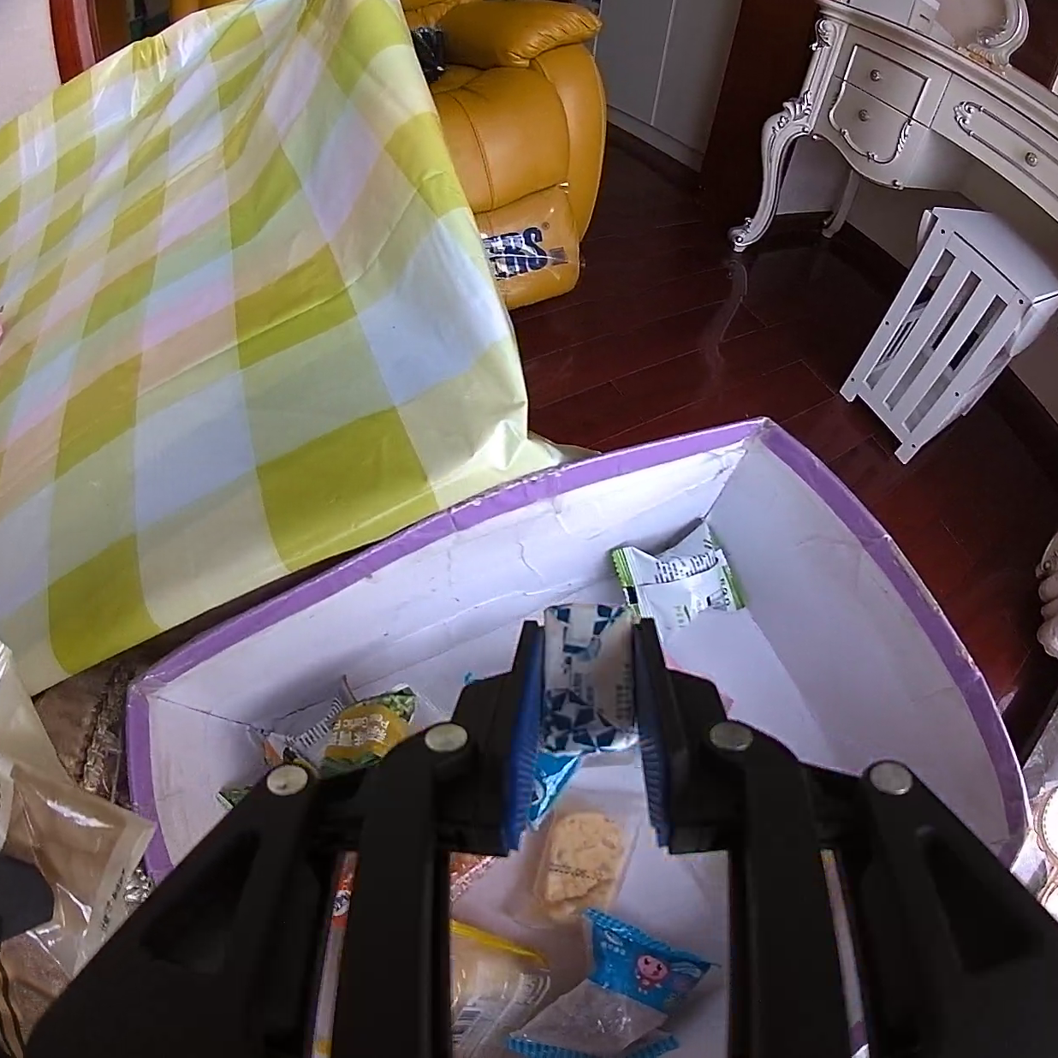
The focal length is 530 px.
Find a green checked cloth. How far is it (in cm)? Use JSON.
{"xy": [258, 356], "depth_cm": 18.5}
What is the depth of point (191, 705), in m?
0.167
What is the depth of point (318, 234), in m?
0.210
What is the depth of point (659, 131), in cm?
159.7
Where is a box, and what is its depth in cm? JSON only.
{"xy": [838, 657], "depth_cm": 24.6}
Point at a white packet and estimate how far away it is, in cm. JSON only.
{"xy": [686, 580], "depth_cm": 27.1}
